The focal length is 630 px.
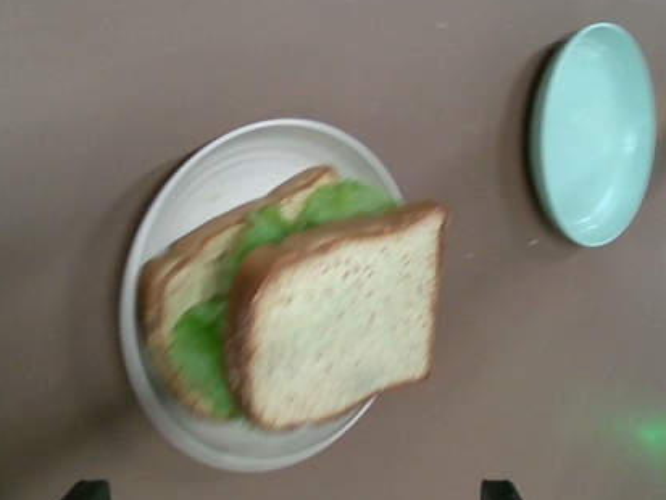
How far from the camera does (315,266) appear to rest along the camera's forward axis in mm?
312

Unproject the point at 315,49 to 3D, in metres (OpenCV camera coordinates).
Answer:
(-0.011, -0.125, 0.390)

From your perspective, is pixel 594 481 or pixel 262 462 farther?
pixel 594 481

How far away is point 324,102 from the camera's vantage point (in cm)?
39.8

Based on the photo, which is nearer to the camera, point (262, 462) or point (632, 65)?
point (262, 462)

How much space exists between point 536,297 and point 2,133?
45.9cm

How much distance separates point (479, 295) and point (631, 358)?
31.5cm

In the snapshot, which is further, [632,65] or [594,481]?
[594,481]

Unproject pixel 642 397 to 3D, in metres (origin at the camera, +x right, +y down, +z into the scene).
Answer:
(0.377, 0.180, 0.752)

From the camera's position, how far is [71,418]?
0.31 m

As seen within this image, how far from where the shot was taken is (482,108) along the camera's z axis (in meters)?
0.50

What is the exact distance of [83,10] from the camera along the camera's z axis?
0.984 feet

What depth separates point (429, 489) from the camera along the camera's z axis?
1.648 ft

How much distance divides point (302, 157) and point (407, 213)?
76mm

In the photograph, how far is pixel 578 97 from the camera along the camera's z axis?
1.888ft

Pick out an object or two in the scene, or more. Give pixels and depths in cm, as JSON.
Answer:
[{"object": "sandwich", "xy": [333, 313], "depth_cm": 32.8}, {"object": "plate", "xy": [203, 178], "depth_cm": 34.0}]

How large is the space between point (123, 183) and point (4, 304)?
0.08 m

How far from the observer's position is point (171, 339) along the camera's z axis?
0.32 metres
